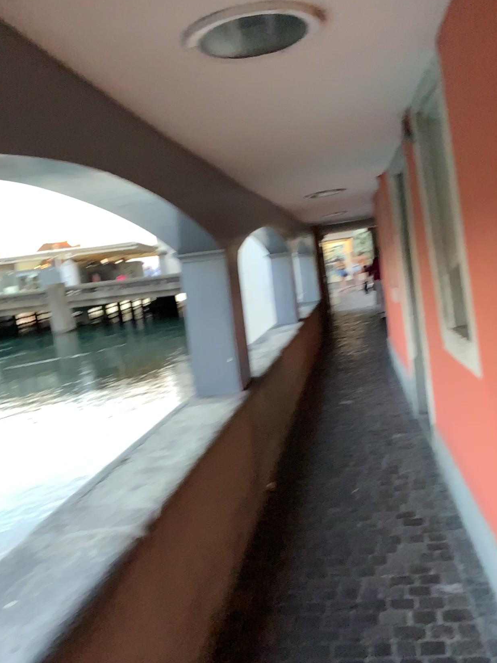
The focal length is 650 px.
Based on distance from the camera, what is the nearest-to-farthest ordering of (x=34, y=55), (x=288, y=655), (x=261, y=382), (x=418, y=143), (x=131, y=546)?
(x=34, y=55)
(x=131, y=546)
(x=288, y=655)
(x=418, y=143)
(x=261, y=382)

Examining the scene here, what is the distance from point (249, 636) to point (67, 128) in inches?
75.4

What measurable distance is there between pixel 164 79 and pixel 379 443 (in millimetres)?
3246

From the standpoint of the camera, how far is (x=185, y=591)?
2339 mm

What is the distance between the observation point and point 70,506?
224 cm

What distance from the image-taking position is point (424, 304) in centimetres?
315

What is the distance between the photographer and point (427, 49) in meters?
2.12

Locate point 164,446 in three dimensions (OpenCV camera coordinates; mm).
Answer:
(-373, 510, 2865)

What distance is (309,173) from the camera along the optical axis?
443 cm

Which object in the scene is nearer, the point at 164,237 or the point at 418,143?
the point at 418,143

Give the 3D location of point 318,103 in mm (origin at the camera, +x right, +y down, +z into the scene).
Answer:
(281, -909, 2595)

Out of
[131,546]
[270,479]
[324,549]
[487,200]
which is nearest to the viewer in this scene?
[487,200]

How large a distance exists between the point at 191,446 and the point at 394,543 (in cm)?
108

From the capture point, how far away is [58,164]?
72.8 inches

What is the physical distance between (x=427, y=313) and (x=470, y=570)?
3.86ft

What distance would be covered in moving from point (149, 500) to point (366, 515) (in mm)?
1555

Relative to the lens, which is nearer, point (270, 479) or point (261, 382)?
point (270, 479)

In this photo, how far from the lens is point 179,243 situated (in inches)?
134

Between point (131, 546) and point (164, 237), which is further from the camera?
point (164, 237)

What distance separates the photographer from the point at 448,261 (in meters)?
2.37

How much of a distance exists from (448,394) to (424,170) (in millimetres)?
977

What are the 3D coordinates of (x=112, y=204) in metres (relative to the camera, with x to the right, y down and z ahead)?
(-0.55, -0.52, 2.64)

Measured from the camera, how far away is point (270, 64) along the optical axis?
2.06 meters
